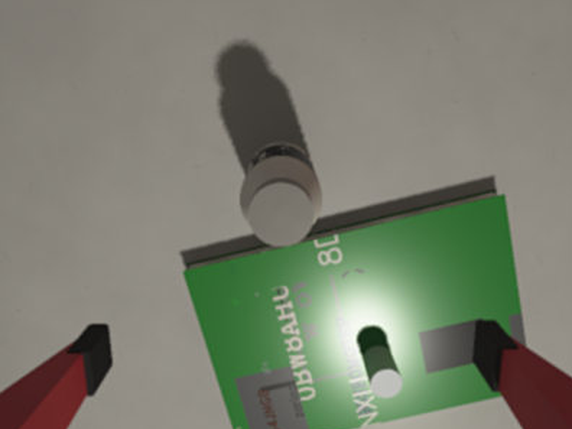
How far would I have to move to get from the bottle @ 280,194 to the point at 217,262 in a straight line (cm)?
12.2 cm.

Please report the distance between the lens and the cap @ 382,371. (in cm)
33.2 cm.

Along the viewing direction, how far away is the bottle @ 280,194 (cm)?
24.6 cm.

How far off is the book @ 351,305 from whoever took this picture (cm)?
35.4 cm.

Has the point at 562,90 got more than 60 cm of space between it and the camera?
No.

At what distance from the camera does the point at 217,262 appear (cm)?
35.3 cm.

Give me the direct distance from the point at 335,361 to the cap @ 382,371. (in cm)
4.1 cm.

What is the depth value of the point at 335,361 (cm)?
36.4 cm.

